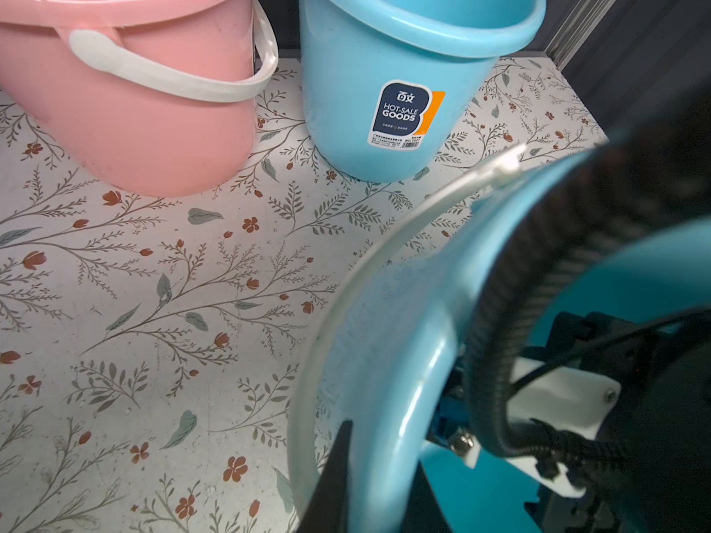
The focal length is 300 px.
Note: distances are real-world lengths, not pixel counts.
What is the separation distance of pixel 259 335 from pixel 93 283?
5.65 inches

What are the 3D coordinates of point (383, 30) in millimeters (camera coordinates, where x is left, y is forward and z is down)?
(-18, 187, -139)

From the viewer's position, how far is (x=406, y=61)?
8.36 inches

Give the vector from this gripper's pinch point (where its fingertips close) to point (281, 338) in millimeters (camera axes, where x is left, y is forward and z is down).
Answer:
(70, 177, 10)

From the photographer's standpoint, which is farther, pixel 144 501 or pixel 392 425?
pixel 144 501

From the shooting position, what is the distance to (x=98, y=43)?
0.471 feet

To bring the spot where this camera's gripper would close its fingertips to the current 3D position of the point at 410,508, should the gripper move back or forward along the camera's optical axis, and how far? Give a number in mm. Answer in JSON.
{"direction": "back", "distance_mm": 31}

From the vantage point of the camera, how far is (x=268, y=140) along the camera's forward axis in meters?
0.357

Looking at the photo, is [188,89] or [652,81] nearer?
[188,89]

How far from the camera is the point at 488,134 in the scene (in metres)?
0.436

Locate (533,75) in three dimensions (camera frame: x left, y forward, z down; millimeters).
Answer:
(-322, 522, -321)

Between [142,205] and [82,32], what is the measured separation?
18.3cm

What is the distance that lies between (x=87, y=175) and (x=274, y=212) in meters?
0.175

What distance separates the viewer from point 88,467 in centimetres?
21.7

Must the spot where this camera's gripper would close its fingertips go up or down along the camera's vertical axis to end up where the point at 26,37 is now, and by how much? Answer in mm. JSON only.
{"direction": "up", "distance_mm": 153}

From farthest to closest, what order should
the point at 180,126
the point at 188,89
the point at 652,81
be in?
1. the point at 652,81
2. the point at 180,126
3. the point at 188,89

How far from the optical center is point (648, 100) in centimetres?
48.2

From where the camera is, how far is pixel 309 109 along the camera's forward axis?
1.045 ft

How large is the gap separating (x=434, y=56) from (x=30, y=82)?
0.243 meters

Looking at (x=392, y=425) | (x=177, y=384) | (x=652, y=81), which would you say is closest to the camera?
(x=392, y=425)

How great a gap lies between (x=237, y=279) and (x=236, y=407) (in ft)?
0.341

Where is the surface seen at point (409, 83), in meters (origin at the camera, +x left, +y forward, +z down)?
(-0.042, 0.228, -0.132)

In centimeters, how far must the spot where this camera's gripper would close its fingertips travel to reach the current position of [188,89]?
19.8

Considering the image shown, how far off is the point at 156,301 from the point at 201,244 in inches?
2.40

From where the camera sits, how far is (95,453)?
0.724ft

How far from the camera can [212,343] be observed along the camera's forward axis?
0.856 feet

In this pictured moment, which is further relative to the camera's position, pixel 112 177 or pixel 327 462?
pixel 112 177
